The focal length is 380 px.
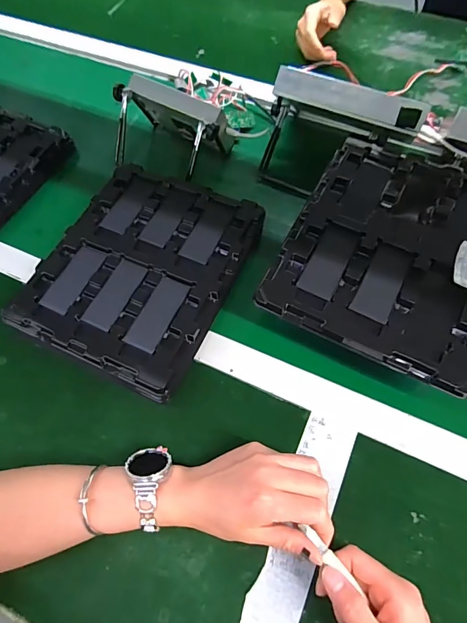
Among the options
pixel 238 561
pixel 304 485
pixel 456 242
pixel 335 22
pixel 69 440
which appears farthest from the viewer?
pixel 335 22

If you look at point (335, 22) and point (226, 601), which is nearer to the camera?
point (226, 601)

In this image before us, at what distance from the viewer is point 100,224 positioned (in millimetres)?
484

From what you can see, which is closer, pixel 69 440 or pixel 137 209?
pixel 69 440

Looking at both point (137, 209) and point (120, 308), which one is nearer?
point (120, 308)

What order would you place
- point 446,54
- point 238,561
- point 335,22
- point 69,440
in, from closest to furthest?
point 238,561, point 69,440, point 335,22, point 446,54

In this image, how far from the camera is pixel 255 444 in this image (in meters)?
0.339

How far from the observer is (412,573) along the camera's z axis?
1.125 feet

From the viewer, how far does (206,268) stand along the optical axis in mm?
451

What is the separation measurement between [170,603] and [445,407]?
1.171 ft

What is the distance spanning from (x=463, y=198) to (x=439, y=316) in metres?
0.162

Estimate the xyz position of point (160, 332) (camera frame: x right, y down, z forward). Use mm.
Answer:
(-83, 26, 409)

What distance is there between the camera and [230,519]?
0.971ft

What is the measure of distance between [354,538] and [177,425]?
20.3cm

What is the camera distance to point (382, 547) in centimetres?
35.2

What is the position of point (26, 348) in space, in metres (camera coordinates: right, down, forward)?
(-0.255, 0.046, 0.434)

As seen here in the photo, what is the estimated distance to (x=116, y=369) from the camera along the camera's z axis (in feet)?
1.272

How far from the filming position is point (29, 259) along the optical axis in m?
0.486

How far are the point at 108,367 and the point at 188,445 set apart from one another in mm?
119

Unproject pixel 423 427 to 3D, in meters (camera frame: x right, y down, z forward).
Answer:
(0.197, 0.125, 0.409)

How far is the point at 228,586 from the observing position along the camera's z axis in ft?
1.072

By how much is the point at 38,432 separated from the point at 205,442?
18.4cm

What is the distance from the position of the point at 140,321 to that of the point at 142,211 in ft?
0.541
